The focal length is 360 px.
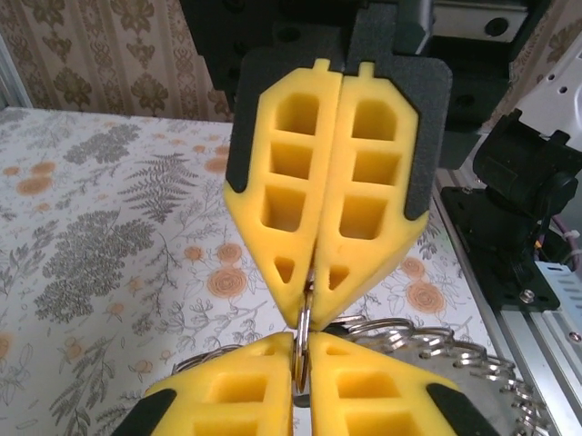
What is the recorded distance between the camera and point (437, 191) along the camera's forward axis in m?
0.506

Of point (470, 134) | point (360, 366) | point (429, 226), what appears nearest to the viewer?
point (360, 366)

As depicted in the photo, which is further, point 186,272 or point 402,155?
point 186,272

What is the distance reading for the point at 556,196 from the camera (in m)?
0.322

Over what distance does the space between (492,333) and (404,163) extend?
0.323 m

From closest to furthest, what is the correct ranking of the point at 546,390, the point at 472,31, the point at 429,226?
the point at 472,31, the point at 546,390, the point at 429,226

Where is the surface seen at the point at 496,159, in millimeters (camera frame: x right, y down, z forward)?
(199, -58, 346)

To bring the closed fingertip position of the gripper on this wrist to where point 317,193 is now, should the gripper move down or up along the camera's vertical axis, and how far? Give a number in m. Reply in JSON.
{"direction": "up", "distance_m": 0.040}

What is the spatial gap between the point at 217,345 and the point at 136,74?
20.95 inches

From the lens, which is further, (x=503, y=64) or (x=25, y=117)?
(x=25, y=117)

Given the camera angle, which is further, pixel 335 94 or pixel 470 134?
pixel 470 134

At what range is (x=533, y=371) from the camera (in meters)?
0.308

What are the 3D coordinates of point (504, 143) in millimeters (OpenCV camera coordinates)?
(204, -72, 340)

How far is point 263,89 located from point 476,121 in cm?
8.1

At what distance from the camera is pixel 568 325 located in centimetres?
34.6

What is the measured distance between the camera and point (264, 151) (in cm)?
8.7

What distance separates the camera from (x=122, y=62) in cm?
61.4

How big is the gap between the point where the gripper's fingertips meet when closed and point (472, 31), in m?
0.102

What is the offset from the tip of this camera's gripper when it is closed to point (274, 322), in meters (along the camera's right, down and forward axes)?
(-0.020, 0.062, 0.236)

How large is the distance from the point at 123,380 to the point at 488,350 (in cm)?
31.7

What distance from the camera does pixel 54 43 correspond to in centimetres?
59.8

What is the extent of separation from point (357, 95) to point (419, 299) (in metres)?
0.316

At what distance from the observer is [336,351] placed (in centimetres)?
8.0

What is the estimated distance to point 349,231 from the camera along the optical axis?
0.321 feet

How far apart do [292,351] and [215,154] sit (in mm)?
495

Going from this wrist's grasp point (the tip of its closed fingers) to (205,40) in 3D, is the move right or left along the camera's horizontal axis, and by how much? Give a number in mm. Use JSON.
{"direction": "left", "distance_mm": 29}

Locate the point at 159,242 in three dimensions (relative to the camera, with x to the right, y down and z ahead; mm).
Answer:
(-151, 26, 396)
